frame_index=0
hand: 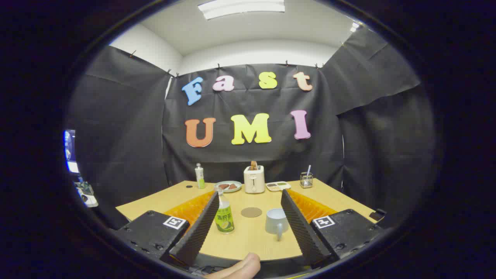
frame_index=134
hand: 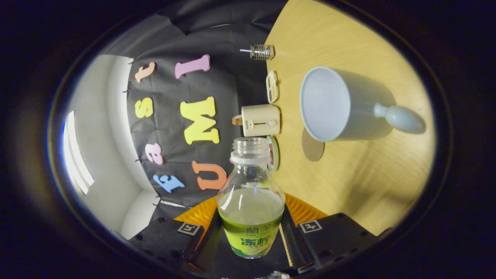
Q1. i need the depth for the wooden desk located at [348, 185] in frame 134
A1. 13.2 centimeters

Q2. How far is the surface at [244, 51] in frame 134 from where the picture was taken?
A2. 41.7 centimeters

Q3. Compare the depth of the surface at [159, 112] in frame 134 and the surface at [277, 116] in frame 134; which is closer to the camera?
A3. the surface at [277, 116] in frame 134

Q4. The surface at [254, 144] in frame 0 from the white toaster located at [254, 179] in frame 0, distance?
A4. 41.8 centimeters

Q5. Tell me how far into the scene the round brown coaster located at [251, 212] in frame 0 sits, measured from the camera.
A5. 46.2 centimeters

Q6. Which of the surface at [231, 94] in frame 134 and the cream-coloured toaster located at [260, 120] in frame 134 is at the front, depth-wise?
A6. the cream-coloured toaster located at [260, 120] in frame 134

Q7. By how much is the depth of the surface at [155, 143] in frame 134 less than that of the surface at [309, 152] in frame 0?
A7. 22.1 centimeters

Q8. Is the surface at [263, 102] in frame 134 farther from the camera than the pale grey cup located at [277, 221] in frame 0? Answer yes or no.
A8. yes

